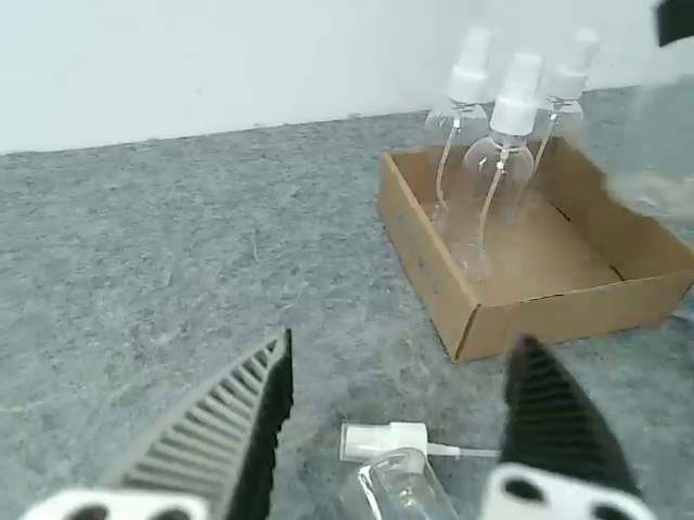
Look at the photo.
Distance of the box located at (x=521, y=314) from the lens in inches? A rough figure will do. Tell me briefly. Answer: 11 in from the camera.
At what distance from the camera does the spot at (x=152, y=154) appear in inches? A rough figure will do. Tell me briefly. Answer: 18 in or so.
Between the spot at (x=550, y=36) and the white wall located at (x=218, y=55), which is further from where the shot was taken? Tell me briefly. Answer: Looks like the spot at (x=550, y=36).
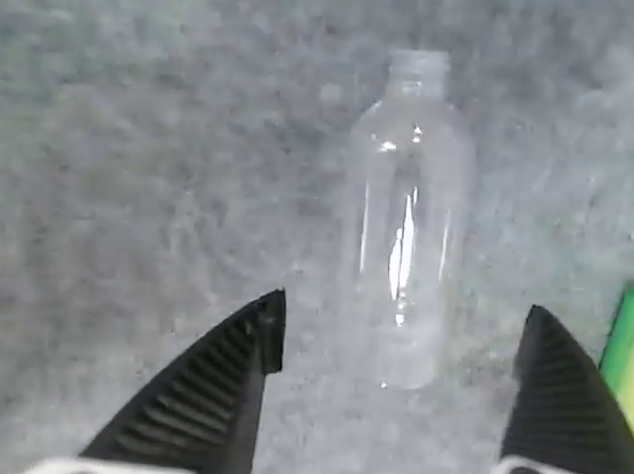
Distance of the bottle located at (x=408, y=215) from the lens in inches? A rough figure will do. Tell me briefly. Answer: 8 in from the camera.
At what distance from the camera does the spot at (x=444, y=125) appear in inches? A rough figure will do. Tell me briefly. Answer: 8 in or so.
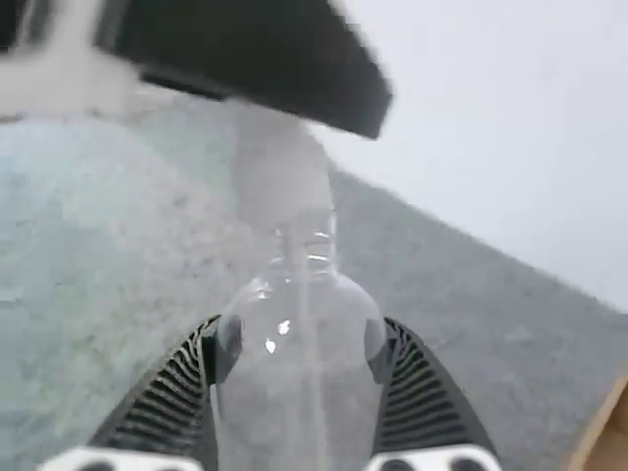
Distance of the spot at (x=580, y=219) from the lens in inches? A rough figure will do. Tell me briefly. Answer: 18 in from the camera.
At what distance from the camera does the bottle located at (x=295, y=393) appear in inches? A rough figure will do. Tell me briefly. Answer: 4 in or so.
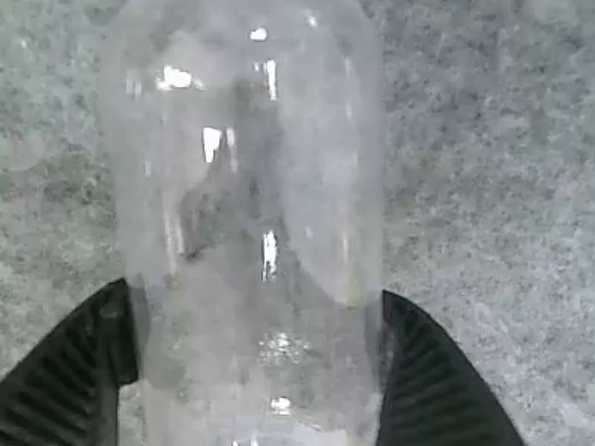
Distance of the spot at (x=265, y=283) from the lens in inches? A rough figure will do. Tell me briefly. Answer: 5 in from the camera.
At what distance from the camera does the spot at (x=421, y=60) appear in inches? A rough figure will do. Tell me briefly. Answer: 5 in or so.
